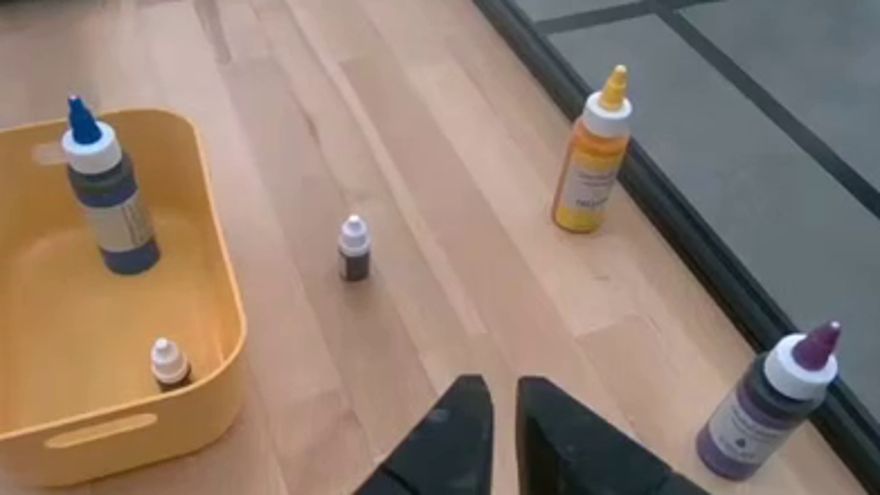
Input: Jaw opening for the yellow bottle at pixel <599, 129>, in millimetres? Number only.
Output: 34
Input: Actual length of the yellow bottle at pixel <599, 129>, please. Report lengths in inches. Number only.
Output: 4.4
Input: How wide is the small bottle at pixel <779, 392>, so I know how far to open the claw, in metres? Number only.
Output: 0.033
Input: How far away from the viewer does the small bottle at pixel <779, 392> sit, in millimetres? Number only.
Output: 333
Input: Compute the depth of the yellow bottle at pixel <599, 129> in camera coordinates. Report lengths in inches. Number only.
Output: 17.3
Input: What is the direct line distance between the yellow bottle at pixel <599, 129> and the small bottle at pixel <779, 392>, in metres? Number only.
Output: 0.188
